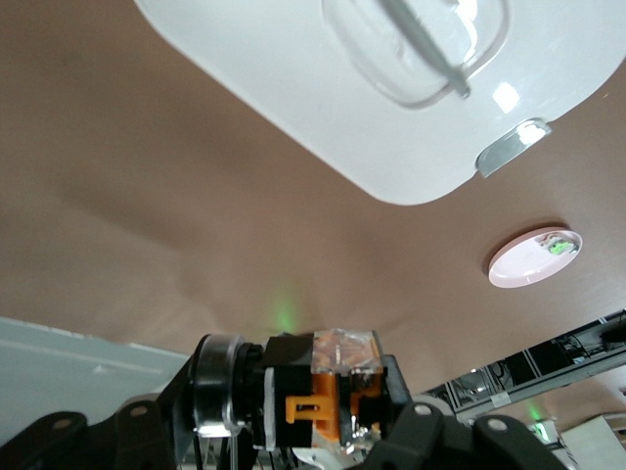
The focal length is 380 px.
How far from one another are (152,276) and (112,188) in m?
0.195

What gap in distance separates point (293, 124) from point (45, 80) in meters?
0.280

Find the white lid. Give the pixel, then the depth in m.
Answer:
(373, 109), 0.282 m

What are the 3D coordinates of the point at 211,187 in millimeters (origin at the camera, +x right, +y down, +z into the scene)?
(-141, -70, 511)

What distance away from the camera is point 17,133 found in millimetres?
413

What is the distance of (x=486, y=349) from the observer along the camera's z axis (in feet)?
3.786

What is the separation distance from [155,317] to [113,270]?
16.0 cm

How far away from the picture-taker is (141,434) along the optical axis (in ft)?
0.333

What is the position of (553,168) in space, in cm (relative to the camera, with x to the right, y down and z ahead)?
(37.0, -11.0, 58.7)

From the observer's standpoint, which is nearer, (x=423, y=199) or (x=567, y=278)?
(x=423, y=199)

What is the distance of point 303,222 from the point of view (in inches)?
23.31

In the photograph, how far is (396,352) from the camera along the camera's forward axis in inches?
41.68

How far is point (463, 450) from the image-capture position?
10.2 cm

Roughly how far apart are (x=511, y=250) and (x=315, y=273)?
37.6cm

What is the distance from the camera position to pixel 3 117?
1.302 feet

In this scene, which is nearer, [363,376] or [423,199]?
[363,376]

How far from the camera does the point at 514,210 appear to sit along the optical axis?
2.137 feet

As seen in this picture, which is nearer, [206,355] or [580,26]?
[206,355]
